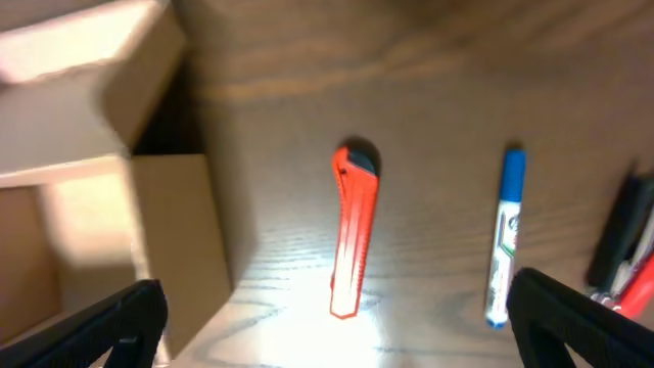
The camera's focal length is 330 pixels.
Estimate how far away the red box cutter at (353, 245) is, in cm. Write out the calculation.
True size ~ 14.0 cm
Edges: (353, 316), (355, 150)
Size in the image = sqrt((355 - 353)**2 + (316 - 150)**2) = 166 px
Depth = focal length * true size / size in the image = 330 * 14.0 / 166 = 27.8 cm
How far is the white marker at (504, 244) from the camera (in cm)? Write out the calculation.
True size ~ 14.0 cm
Edges: (494, 328), (516, 150)
Size in the image = sqrt((516 - 494)**2 + (328 - 150)**2) = 179 px
Depth = focal length * true size / size in the image = 330 * 14.0 / 179 = 25.8 cm
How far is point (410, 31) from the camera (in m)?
0.250
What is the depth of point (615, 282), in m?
0.235
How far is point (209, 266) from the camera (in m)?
0.273
